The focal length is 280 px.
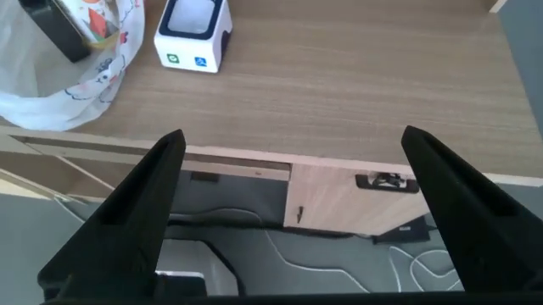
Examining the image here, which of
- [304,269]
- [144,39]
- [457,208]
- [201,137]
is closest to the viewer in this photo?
[457,208]

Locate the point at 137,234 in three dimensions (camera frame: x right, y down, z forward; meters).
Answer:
(-0.037, 0.023, 0.077)

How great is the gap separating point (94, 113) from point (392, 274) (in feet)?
3.407

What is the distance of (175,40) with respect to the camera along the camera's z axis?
0.418 m

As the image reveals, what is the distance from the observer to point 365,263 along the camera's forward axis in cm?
101.0

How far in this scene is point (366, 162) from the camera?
39.3cm

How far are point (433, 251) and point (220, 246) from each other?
79.6 centimetres

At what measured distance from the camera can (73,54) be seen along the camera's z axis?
1.509 feet

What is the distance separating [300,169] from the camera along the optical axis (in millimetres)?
489

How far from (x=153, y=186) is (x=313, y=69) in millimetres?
419

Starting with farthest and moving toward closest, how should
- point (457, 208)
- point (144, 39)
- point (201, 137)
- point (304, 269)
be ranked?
point (304, 269)
point (144, 39)
point (201, 137)
point (457, 208)

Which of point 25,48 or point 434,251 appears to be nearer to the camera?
point 25,48

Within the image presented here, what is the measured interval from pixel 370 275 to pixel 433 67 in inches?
31.16

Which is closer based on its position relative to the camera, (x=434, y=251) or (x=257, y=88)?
(x=257, y=88)

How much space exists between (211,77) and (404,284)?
97.3 cm

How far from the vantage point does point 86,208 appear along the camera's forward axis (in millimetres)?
1102

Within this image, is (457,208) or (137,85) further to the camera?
(137,85)

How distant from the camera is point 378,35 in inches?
19.65

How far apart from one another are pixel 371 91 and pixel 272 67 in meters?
0.165

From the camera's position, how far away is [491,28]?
1.666ft

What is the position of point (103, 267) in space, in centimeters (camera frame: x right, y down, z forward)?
(-3.9, 2.7, 6.4)

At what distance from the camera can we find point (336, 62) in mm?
472

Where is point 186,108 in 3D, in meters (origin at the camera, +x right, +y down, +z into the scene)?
(-0.131, -0.068, 0.432)
